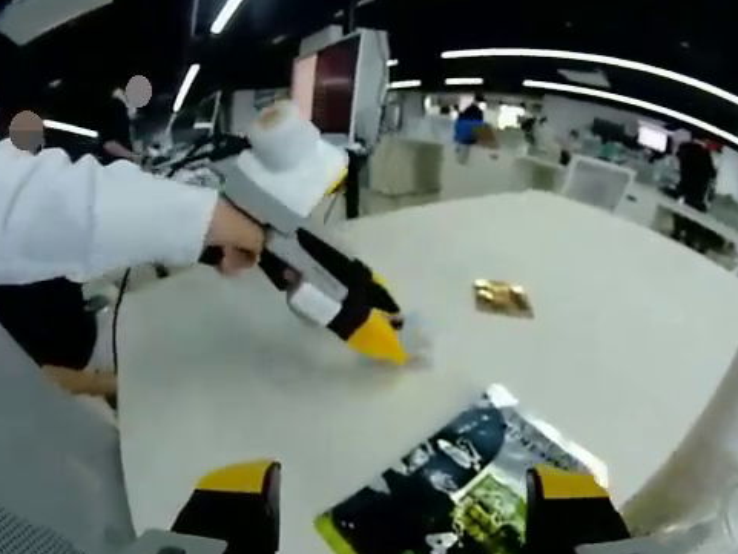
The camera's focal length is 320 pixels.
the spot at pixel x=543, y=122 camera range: 362.4 centimetres
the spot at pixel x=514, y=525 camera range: 12.2 centimetres
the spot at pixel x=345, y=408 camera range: 21.5 centimetres
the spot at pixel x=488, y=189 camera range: 248.9 centimetres
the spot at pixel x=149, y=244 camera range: 18.3 centimetres
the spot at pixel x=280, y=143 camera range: 18.0 centimetres
